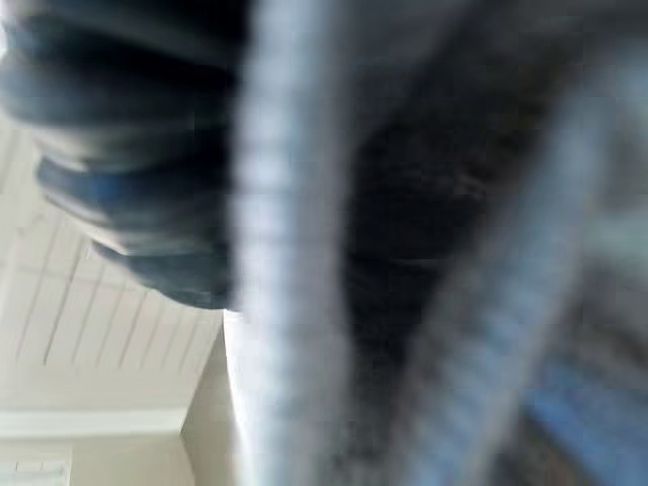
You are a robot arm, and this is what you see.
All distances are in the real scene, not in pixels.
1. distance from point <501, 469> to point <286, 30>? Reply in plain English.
Just about 11.5 cm.
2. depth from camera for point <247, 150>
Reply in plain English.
Point <247, 150> sits about 7.3 cm away.
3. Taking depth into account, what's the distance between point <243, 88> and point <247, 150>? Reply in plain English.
Around 1.2 cm, point to point.
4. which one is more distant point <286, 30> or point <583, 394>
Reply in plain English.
Point <583, 394> is more distant.
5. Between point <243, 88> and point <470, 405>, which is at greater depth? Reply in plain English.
Point <470, 405> is the more distant one.
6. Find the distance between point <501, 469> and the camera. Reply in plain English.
Around 8.2 cm.
